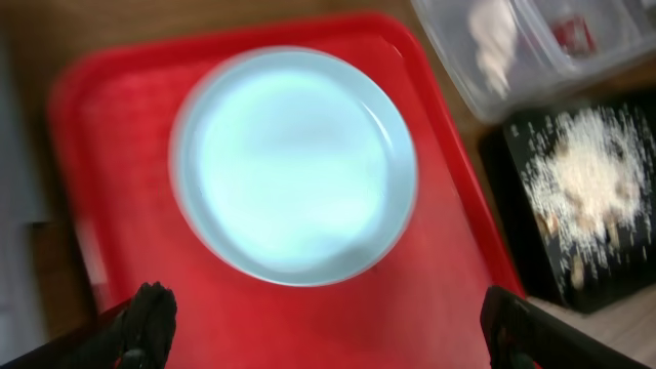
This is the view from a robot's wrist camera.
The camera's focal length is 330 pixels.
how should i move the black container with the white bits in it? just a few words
keep it level to avoid spills
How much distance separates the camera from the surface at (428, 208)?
0.296 m
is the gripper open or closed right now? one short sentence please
the gripper is open, with its two black fingers spread apart.
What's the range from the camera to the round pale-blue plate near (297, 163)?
0.270 m
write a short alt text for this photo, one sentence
a blurry overhead view of a pale blue plate on a red tray, with other containers off to the right.
